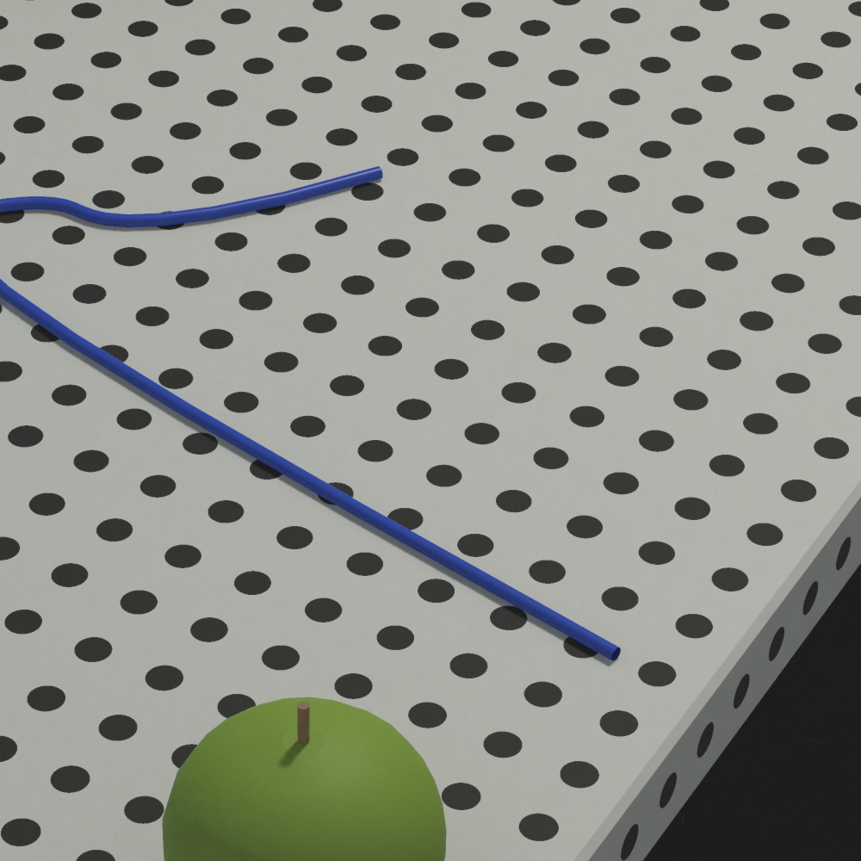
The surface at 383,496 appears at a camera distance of 93.6 centimeters.
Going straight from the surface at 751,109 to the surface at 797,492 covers 17.6 centimeters.
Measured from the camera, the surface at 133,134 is 106.3 centimeters away.
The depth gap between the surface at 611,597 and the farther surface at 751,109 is 17.2 centimeters.
